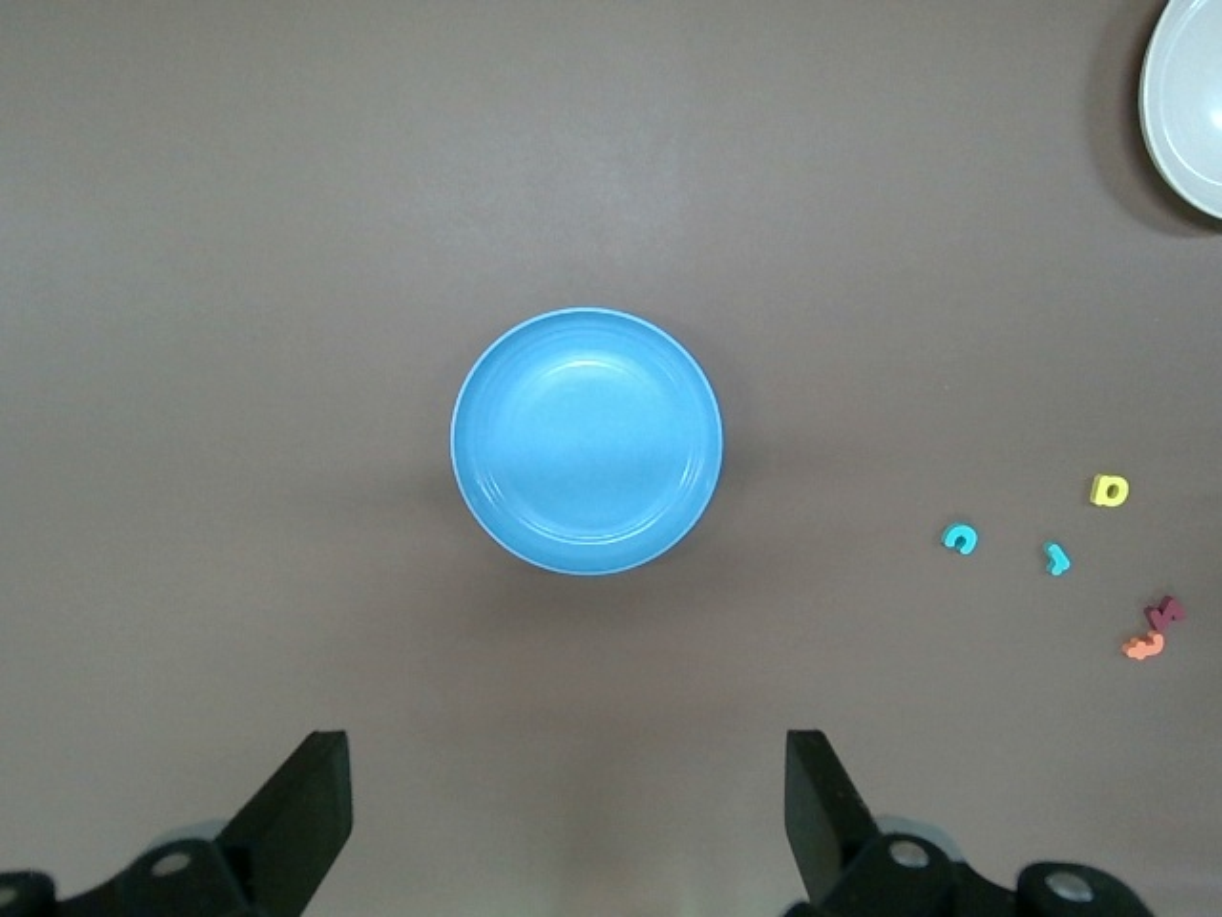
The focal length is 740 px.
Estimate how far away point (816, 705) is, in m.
0.613
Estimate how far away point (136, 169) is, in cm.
51.3
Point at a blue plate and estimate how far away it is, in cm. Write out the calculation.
Position in the image: (587, 442)
Edges: (449, 442), (722, 442)
Size in the image = 722 − 449 = 273 px
True size ≈ 19.8 cm
Depth = focal length × true size / size in the image = 740 × 19.8 / 273 = 53.7 cm
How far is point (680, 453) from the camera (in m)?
0.557
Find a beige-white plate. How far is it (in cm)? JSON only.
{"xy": [1188, 104], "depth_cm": 51.8}
